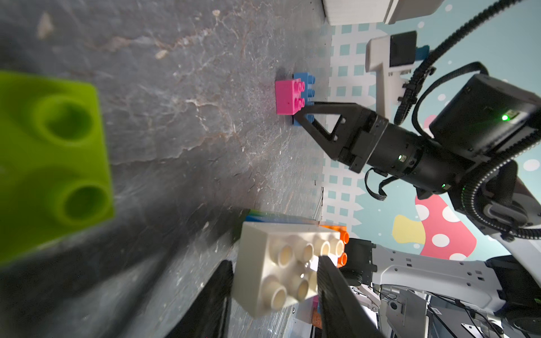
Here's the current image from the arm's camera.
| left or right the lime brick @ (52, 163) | left |
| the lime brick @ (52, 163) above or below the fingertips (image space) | above |
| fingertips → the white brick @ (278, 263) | 1 cm |
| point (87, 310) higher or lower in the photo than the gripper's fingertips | lower |
